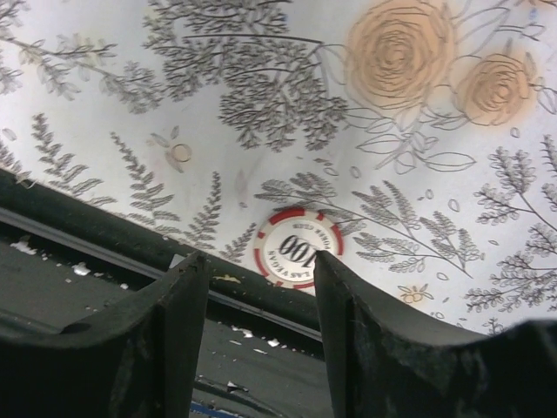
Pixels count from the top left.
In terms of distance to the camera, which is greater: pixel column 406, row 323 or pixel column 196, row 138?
pixel column 196, row 138
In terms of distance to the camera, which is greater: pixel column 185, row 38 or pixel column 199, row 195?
pixel column 199, row 195
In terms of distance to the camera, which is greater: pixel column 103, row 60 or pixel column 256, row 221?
pixel column 256, row 221
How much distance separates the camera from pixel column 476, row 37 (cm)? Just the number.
14.1
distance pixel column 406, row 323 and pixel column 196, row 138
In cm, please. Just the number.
10.6
